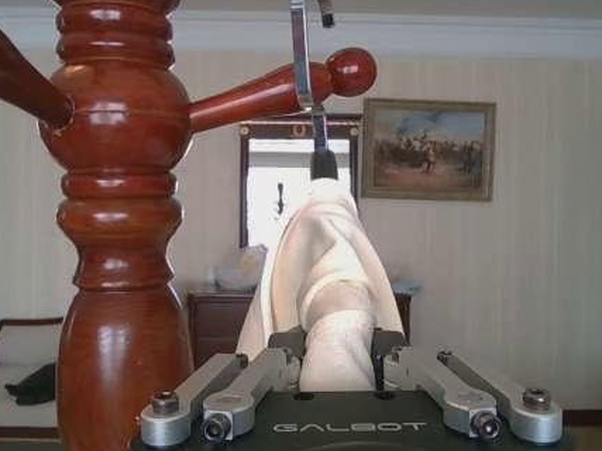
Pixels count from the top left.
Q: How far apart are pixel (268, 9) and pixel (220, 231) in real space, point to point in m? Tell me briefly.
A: As the crow flies, pixel (268, 9) to pixel (220, 231) is 1.37 m.
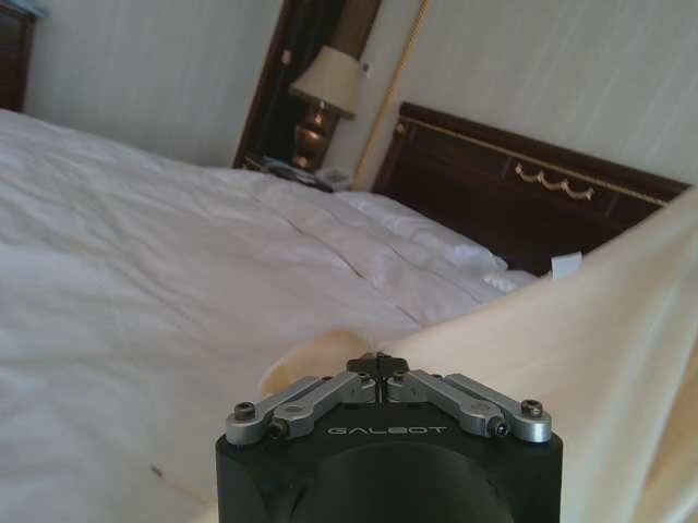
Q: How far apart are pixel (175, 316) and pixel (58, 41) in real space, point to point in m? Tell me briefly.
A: As the crow flies, pixel (175, 316) to pixel (58, 41) is 3.11 m.
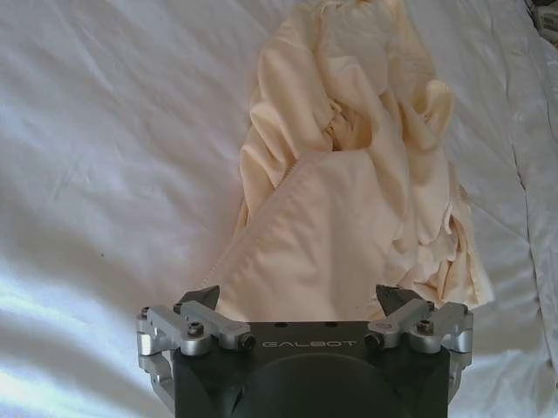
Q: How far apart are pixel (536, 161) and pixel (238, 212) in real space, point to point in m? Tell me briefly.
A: As the crow flies, pixel (536, 161) to pixel (238, 212) is 0.86 m.
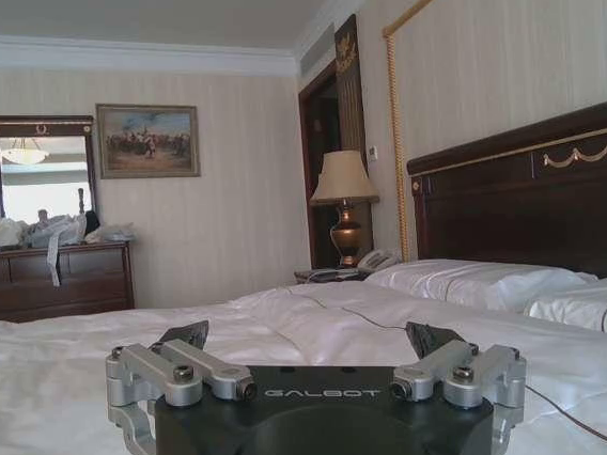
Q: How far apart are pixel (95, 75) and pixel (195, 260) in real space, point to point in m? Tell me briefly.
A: As the crow flies, pixel (95, 75) to pixel (195, 260) is 1.75 m.
